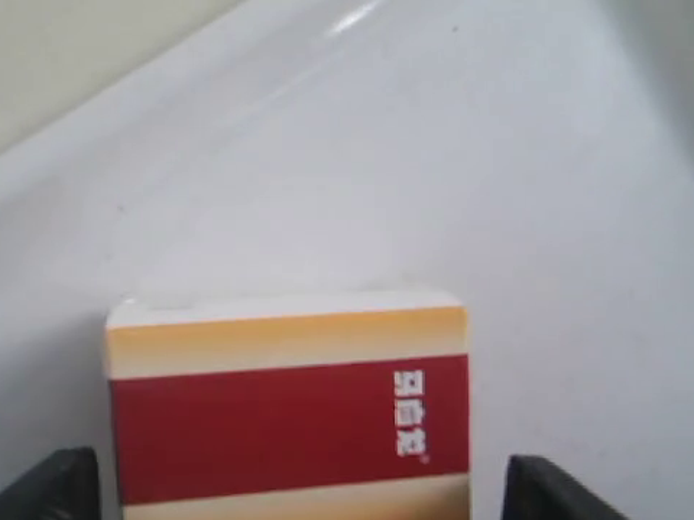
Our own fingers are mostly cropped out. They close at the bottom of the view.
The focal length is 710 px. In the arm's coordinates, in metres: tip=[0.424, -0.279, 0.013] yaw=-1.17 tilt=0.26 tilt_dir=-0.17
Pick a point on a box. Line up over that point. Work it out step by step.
Box: at (294, 426)
Spot straight below the gripper: (312, 504)
Error right in the picture ≈ -0.004 m
Error up in the picture ≈ 0.014 m
Picture right, in the arm's axes = (cos(yaw), sin(yaw)) = (cos(-1.17), sin(-1.17)) = (0.390, -0.921)
Picture up, in the arm's axes = (-sin(yaw), cos(yaw)) = (0.921, 0.390)
Move = error right × picture right + error up × picture up = -0.004 × (0.390, -0.921) + 0.014 × (0.921, 0.390) = (0.011, 0.009) m
Target = tip + move = (0.424, -0.279) + (0.011, 0.009) = (0.435, -0.270) m
Distance to move = √(0.011² + 0.009²) = 0.014 m
Already lined up (within 0.02 m)? 0.014 < 0.02, so yes
